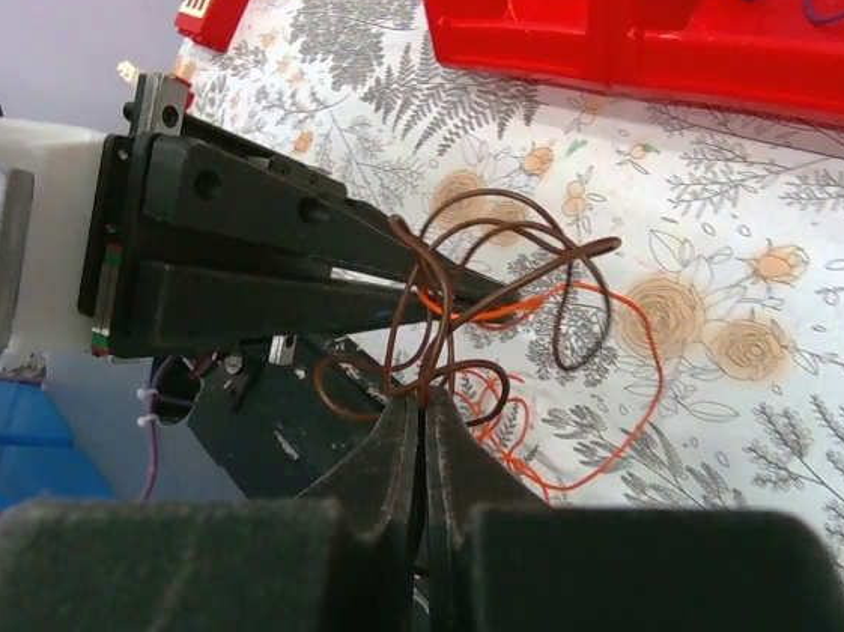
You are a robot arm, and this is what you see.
The approach-axis offset between the TCP and the red tray at (647,26) is 198 mm.
Laterally, the red tray at (647,26) lies away from the gripper tips by 101 mm to the right.
